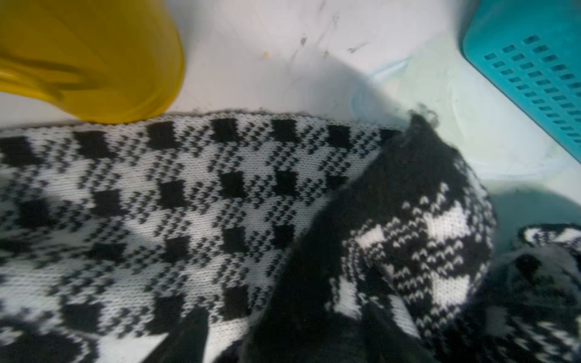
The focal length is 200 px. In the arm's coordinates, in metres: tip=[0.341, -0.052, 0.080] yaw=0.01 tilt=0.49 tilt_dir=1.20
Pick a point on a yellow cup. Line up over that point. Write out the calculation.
Yellow cup: pixel (94, 56)
Going straight down, the gripper lands at: (269, 263)
Gap right in the picture ≈ -0.076 m
Gap up in the picture ≈ 0.102 m
Picture right, in the arm's axes = (cos(yaw), sin(yaw)) = (cos(0.01), sin(0.01)) = (1.000, 0.010)
Picture up, in the arm's axes = (-sin(yaw), cos(yaw)) = (-0.010, 1.000)
Move = gap right × picture right + gap up × picture up = -0.076 × (1.000, 0.010) + 0.102 × (-0.010, 1.000) = (-0.077, 0.101) m
New position = tip + move = (0.341, -0.052) + (-0.077, 0.101) = (0.264, 0.049) m
Length of the move = √((-0.077)² + 0.101²) = 0.127 m
Already lined up (within 0.02 m)? 0.127 ≥ 0.02, so no
